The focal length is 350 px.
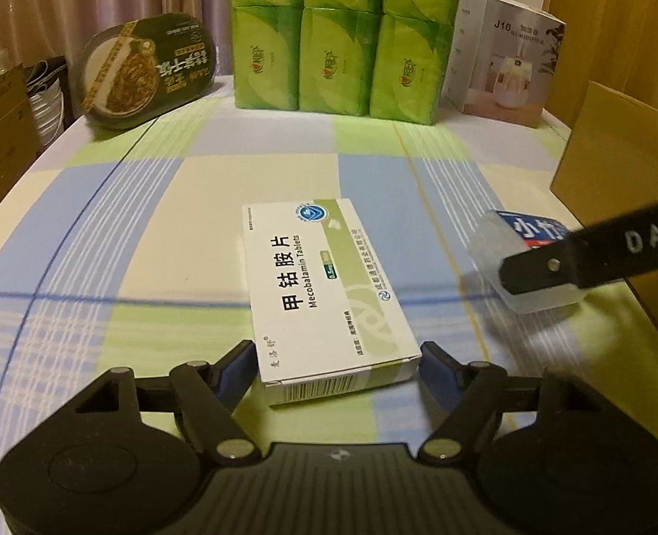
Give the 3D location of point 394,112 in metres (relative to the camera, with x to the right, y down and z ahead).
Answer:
(0.077, -0.185, 0.389)

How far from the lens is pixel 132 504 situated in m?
0.042

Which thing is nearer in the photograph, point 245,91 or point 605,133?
point 605,133

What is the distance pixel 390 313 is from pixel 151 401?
0.350 feet

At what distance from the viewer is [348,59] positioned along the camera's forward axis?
347 millimetres

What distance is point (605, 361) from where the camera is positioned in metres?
0.175

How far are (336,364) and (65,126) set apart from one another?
5.037ft

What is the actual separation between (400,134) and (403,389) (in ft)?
0.965

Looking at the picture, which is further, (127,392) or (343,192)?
(343,192)

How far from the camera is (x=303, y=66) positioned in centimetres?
35.5

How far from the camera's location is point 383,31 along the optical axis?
0.319 metres

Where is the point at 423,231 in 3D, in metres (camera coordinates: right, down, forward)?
(0.069, -0.027, 0.253)

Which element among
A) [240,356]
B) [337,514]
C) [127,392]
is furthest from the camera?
[240,356]

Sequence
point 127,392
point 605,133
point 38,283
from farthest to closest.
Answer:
point 605,133 → point 38,283 → point 127,392

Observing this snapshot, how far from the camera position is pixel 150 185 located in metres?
0.272

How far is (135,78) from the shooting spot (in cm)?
32.8

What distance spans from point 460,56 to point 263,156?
343mm

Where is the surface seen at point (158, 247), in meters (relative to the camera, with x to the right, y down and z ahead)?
(-0.117, -0.013, 0.222)

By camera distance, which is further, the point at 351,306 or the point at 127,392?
the point at 351,306

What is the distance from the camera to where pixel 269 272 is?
170 mm

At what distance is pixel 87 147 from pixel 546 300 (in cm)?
44.8

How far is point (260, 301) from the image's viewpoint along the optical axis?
15.7 cm

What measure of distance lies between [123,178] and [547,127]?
598mm
